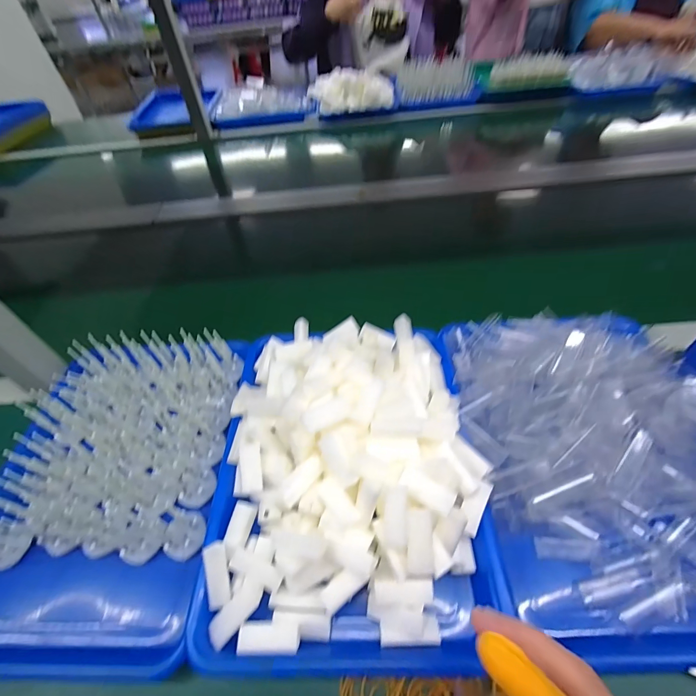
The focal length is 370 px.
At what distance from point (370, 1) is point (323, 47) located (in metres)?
0.227

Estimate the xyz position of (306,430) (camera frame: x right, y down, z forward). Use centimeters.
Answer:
(-3.6, 7.1, 31.8)

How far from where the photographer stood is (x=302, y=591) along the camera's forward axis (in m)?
0.296

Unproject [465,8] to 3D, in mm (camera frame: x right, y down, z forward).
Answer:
(485, -1403, 1509)

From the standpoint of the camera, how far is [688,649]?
0.271 meters

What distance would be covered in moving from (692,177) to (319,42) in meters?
1.581

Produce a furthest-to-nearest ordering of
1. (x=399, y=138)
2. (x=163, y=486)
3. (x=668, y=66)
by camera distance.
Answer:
(x=399, y=138), (x=668, y=66), (x=163, y=486)

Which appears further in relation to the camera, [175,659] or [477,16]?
[477,16]

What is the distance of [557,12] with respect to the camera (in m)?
1.313

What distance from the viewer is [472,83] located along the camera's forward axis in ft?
3.685

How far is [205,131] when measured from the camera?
1106 millimetres

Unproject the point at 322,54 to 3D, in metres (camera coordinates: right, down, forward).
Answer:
(-0.103, -1.186, 1.474)

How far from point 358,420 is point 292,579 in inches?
5.37

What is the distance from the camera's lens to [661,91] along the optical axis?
1.154 meters

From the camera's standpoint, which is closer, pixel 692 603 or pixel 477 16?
pixel 692 603

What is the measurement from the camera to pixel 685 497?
1.058 ft

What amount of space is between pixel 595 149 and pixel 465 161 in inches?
25.53

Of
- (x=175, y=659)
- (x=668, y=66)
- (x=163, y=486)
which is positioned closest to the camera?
(x=175, y=659)

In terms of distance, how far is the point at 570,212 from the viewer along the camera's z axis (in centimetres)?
180.9

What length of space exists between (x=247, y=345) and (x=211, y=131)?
3.210ft

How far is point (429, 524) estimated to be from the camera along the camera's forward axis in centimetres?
28.4

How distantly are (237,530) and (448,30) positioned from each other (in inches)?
80.01

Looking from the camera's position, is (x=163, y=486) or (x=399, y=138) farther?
(x=399, y=138)
